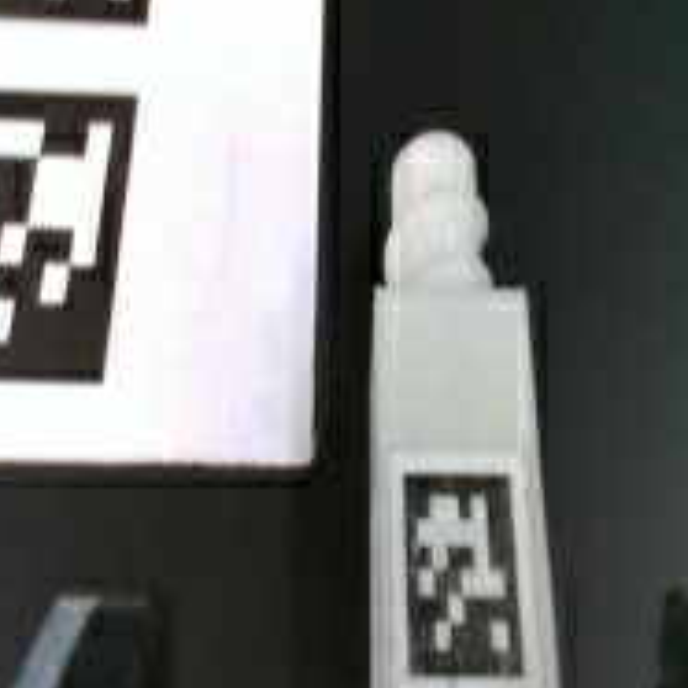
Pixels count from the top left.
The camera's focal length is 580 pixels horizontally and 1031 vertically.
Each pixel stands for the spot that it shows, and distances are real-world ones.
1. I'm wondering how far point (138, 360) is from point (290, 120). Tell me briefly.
Around 5.4 cm.
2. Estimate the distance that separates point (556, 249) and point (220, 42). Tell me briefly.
roughly 9.9 cm
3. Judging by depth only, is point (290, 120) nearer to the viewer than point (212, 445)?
no
